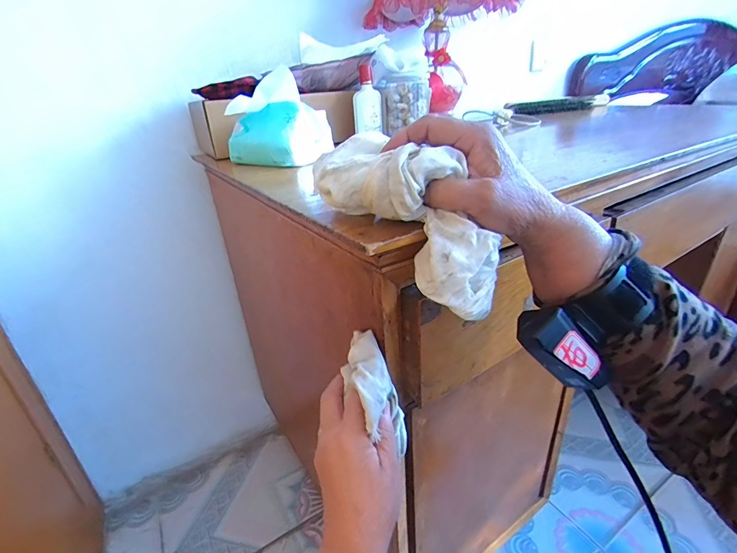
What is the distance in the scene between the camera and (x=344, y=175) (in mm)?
268

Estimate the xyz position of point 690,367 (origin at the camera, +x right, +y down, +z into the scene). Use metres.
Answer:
(0.216, 0.061, 0.248)

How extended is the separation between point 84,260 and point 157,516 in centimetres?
62.5

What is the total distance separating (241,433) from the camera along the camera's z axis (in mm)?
1055

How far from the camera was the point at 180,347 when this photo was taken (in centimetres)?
93.7

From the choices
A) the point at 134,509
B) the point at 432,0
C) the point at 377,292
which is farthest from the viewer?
the point at 134,509

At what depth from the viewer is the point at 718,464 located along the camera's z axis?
9.66 inches

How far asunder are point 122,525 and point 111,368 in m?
0.379

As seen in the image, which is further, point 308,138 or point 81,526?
point 81,526

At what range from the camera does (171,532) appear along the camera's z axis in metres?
0.858

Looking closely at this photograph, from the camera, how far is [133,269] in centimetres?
82.7

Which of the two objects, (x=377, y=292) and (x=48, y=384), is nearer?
(x=377, y=292)

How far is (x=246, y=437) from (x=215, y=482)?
0.437 ft

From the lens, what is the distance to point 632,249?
0.253 metres

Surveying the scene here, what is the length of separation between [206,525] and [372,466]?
2.753ft

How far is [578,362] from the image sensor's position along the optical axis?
261mm

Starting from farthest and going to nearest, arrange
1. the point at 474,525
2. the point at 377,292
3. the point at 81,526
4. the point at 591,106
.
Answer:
the point at 591,106
the point at 81,526
the point at 474,525
the point at 377,292

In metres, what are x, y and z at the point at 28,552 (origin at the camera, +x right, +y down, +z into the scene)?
(-0.523, 0.424, 0.571)

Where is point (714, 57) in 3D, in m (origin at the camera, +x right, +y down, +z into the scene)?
(1.482, -0.940, 1.591)

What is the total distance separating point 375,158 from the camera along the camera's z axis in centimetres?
26.2

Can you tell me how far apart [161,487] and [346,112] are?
1008 millimetres

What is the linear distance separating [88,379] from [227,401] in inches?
13.08
